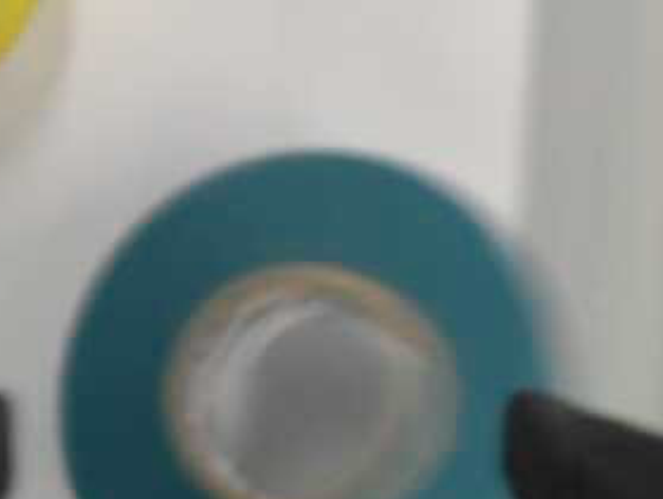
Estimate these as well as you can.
Q: Estimate the camera's range to the surface at (611, 210). Answer in cm.
A: about 24.4 centimeters
Q: How far off is the teal roll at (295, 419) from whoever took this picture in cm?
A: about 22.5 centimeters
Q: Next: the surface at (657, 457) or the surface at (34, 459), which is closer to the camera?
A: the surface at (657, 457)
Q: how far away is the surface at (478, 143) from the camera in this shot
Answer in cm.
A: about 24.9 centimeters
Q: Does the surface at (609, 172) lie beyond 48 centimeters of the camera?
A: no
Q: The surface at (364, 5) is how far from the camera in cm?
A: about 25.6 centimeters
